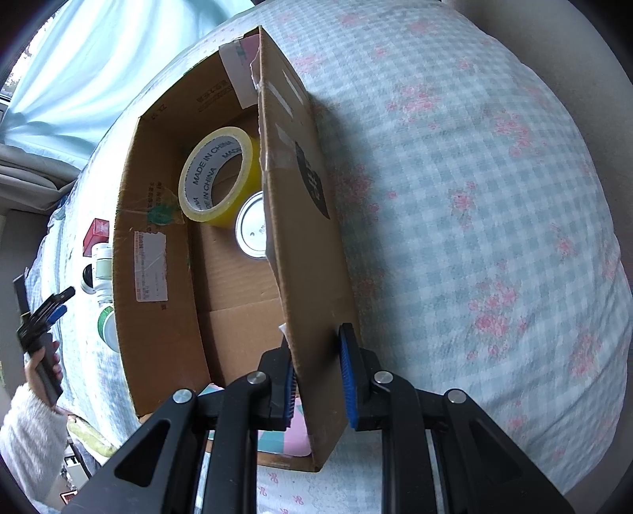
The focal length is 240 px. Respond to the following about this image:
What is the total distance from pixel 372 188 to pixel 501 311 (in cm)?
19.1

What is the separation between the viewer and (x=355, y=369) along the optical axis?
84 mm

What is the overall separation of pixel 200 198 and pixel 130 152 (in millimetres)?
134

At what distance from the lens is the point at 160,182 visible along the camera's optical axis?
0.29m

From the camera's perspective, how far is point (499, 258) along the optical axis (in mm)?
200

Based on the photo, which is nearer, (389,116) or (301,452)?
(301,452)

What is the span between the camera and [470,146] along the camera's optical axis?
0.22 meters

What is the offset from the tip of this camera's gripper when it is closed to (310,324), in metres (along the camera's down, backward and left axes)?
(-0.010, 0.023, 0.004)

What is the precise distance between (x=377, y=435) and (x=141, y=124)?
0.52m

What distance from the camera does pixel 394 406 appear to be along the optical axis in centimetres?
6.2

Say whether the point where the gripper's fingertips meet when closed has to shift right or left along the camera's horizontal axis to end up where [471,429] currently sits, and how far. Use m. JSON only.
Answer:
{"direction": "right", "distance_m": 0.046}

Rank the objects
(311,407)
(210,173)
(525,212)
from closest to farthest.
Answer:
(311,407) < (525,212) < (210,173)

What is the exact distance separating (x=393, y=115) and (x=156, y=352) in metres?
0.40

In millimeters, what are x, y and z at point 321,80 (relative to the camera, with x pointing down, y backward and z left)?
(-282, -298, -8)

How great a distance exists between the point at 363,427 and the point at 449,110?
326 millimetres

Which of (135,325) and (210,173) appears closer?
(135,325)

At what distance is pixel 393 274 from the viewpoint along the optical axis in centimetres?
24.0

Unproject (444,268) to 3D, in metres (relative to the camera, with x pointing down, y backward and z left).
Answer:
(0.003, -0.221, -0.126)

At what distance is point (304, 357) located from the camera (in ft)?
0.31

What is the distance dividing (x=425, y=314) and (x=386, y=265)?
2.49 inches

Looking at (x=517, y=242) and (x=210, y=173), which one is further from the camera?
(x=210, y=173)

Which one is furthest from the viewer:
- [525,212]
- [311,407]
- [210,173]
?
[210,173]

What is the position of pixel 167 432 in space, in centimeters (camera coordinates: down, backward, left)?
(5.1, -5.2, 4.5)

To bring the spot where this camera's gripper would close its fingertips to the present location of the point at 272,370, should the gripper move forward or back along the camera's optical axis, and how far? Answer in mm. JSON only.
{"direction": "back", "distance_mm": 44}

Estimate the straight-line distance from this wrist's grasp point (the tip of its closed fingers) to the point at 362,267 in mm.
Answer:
137

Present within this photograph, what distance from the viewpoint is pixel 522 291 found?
186mm

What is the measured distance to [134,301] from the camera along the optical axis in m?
0.23
